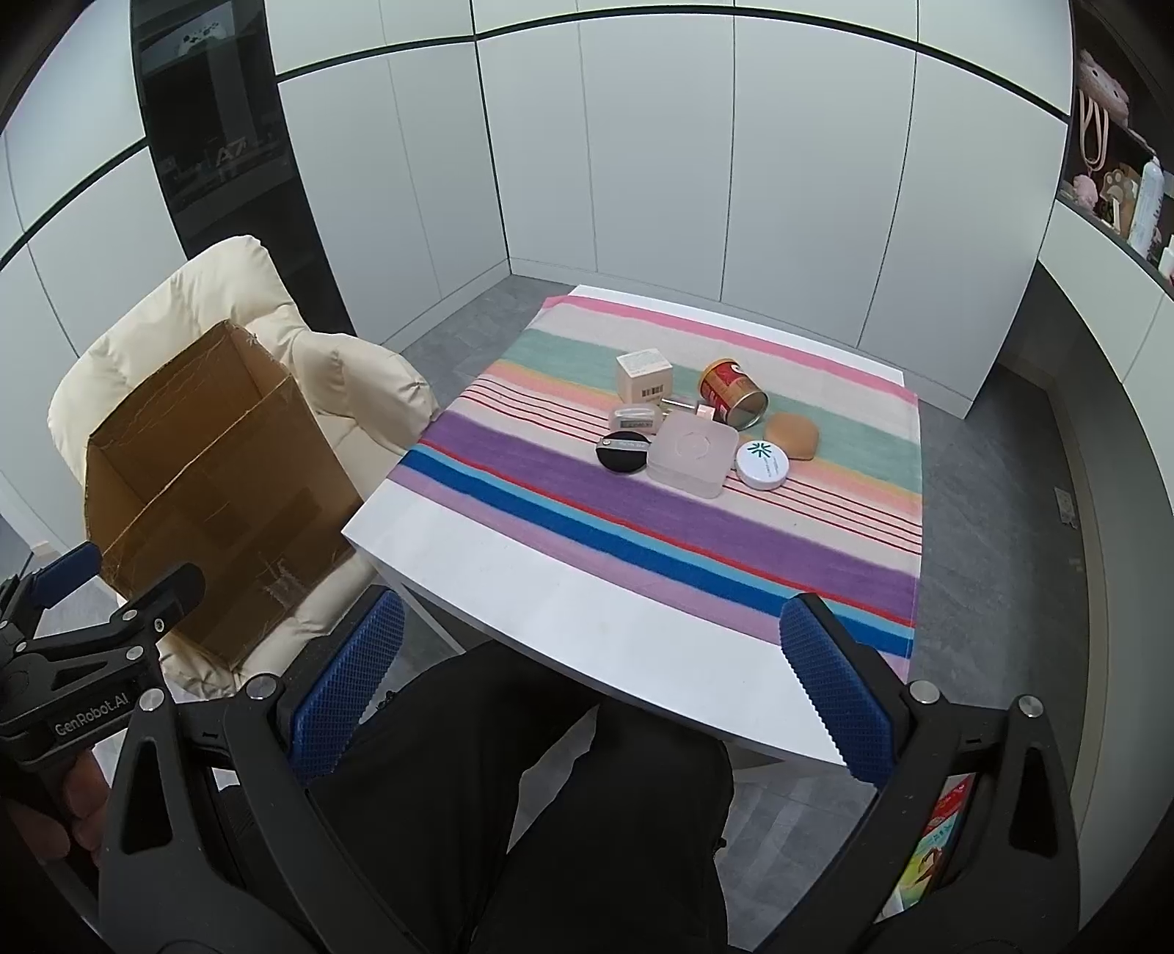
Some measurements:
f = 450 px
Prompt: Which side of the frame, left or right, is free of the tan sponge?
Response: Left.

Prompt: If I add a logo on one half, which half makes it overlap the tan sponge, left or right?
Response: Right.

